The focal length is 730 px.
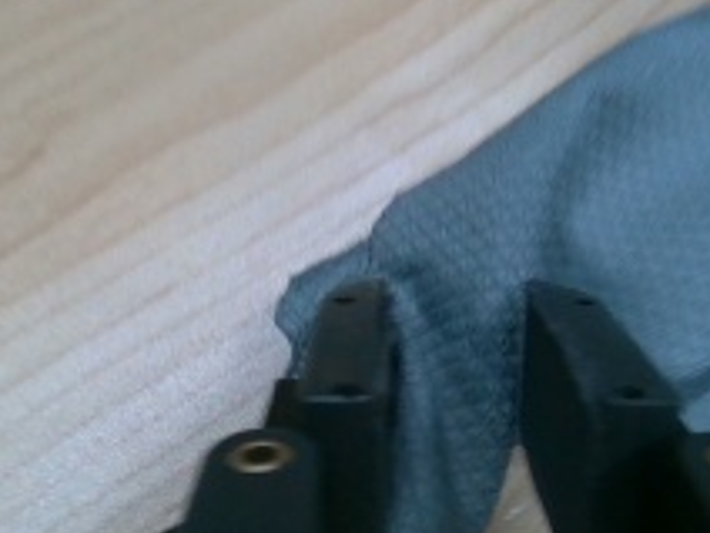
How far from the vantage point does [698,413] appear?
104mm

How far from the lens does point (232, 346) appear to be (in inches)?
5.16

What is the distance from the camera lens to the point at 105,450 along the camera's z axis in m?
0.12

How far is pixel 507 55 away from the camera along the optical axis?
0.16 m

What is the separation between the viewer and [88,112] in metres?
0.16

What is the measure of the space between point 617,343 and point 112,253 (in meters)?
0.10

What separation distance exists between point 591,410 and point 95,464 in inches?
3.41

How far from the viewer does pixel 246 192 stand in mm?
147

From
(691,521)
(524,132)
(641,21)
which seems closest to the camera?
(691,521)

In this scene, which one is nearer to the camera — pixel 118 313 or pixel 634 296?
pixel 634 296

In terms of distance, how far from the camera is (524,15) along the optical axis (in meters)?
0.17

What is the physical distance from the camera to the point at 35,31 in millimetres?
166

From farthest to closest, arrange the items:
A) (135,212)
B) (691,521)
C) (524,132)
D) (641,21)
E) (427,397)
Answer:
(641,21) > (135,212) > (524,132) > (427,397) > (691,521)

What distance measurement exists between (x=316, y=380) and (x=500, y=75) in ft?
0.35

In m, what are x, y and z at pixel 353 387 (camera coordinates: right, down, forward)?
(0.000, 0.013, 0.075)

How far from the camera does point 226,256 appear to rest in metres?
0.14

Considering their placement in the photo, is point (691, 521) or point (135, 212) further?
point (135, 212)

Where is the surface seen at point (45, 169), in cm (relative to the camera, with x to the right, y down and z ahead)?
(-6.2, -1.9, 14.9)

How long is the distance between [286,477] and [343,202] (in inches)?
3.39

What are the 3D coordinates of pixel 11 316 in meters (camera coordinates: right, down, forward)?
(-0.062, 0.009, 0.134)

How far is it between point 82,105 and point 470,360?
105 mm

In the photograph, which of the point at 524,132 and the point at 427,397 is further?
the point at 524,132

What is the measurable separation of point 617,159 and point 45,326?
0.342 ft
